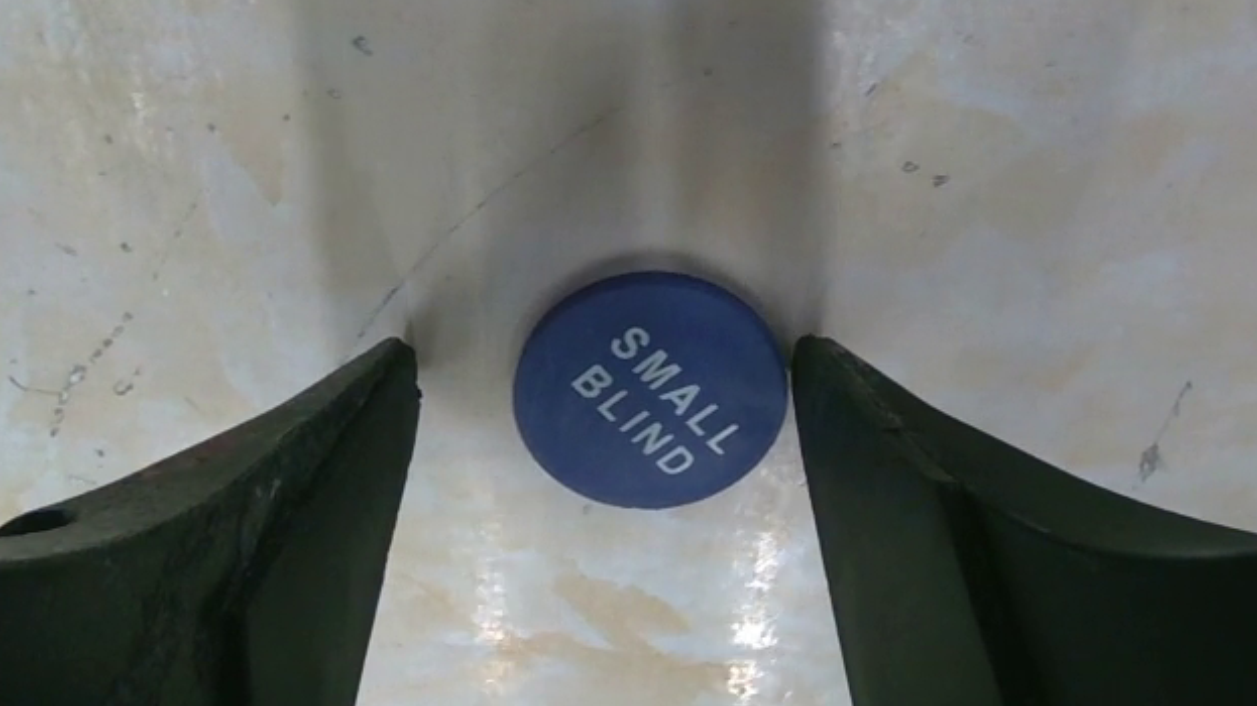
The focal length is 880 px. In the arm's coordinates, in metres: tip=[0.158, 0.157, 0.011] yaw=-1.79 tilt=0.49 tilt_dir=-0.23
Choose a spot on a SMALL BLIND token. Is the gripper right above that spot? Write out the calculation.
SMALL BLIND token: at (652, 388)
Going straight down, the gripper lands at: (609, 351)
Gap right in the picture: about 0.007 m
Gap up in the picture: about -0.005 m
Picture right, in the arm's axes = (cos(yaw), sin(yaw)) = (cos(-1.79), sin(-1.79)) = (-0.217, -0.976)
Picture up, in the arm's axes = (-sin(yaw), cos(yaw)) = (0.976, -0.217)
Move = gap right * picture right + gap up * picture up = 0.007 * (-0.217, -0.976) + (-0.005) * (0.976, -0.217) = (-0.006, -0.006) m
New position = tip + move = (0.158, 0.157) + (-0.006, -0.006) = (0.152, 0.151) m
Length of the move = sqrt((-0.006)^2 + (-0.006)^2) = 0.008 m
Lined up (within 0.02 m)? 0.008 < 0.02, so yes
